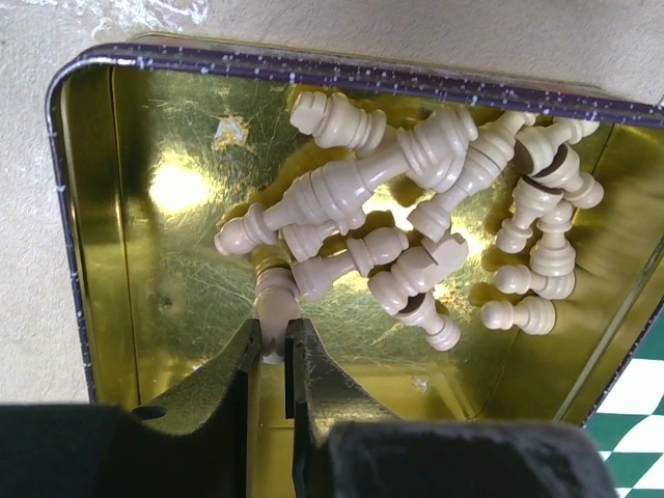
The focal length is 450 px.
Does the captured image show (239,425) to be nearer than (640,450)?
Yes

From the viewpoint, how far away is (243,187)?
152 mm

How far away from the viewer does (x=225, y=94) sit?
0.447 ft

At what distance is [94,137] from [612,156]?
16.7cm

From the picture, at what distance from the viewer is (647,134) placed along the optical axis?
0.143 metres

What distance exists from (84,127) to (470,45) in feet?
0.382

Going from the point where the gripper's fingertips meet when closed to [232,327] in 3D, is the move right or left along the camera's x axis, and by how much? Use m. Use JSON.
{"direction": "left", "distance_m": 0.024}

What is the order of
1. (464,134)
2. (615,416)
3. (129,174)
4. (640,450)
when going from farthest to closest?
1. (640,450)
2. (615,416)
3. (129,174)
4. (464,134)

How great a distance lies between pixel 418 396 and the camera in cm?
21.9

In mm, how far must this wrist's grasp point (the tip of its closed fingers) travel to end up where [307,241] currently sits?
30

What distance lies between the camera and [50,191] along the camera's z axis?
147 mm

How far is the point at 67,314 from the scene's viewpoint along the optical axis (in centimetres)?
17.2

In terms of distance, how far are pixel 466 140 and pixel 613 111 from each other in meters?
0.033

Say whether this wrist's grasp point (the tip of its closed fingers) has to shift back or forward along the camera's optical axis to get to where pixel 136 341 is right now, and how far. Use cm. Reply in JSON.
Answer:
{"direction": "forward", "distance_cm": 3.0}

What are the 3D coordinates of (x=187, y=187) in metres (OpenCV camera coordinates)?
(-0.049, -0.021, 0.149)

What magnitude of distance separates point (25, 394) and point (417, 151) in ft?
0.642

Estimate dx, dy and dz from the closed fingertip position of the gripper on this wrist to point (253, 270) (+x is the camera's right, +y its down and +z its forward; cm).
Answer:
(-1.3, -1.8, 2.2)

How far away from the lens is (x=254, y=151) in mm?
147

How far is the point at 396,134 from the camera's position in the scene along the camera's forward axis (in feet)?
0.423

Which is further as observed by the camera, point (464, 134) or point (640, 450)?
point (640, 450)

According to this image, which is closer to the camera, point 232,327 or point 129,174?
point 129,174

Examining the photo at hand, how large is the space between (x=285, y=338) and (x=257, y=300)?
2.7cm

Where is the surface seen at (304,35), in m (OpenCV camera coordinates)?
(-0.009, -0.065, 0.135)

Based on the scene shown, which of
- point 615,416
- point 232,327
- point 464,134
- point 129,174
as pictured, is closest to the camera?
point 464,134

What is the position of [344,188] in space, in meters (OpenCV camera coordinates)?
(0.004, -0.018, 0.134)

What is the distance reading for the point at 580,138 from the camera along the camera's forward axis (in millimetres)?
148

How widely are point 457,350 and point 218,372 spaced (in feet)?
0.457
